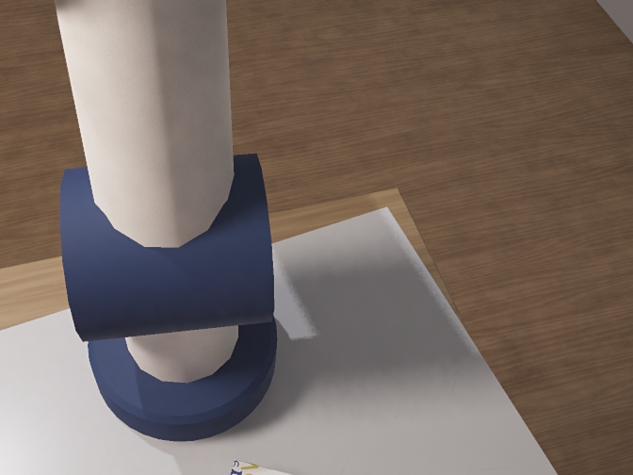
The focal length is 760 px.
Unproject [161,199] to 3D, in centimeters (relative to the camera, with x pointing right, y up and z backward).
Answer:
(-7.1, 1.7, -34.6)

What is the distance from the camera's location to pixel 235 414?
0.471 metres

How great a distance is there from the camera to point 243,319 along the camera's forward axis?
40.0cm

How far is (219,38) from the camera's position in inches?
12.52

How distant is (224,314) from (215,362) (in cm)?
8.6

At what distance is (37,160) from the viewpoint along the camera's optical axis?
1833mm

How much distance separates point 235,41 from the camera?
7.036 ft

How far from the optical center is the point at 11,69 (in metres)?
2.017

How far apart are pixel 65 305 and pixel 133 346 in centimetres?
10.7

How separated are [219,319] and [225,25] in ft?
0.494

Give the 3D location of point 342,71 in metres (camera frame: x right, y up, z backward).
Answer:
(0.071, 0.458, -2.102)

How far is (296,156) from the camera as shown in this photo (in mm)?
1901

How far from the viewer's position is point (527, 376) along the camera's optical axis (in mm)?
1585

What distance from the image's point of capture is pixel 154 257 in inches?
14.34

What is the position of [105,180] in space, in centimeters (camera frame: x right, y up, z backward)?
(-9.7, 2.6, -34.5)

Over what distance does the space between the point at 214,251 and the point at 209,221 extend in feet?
0.049
